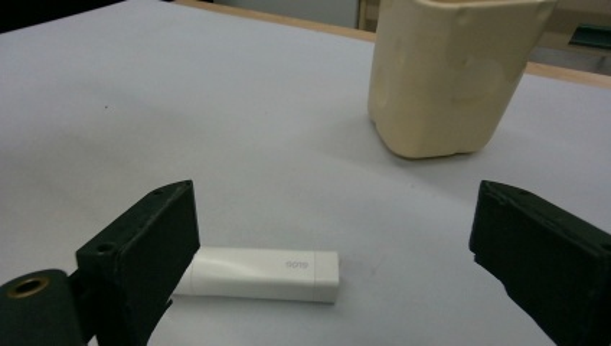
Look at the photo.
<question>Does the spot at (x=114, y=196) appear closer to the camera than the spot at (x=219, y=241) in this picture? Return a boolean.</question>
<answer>false</answer>
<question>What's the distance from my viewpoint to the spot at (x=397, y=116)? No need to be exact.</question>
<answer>22 centimeters</answer>
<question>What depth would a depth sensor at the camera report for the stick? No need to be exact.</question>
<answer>15 centimeters</answer>
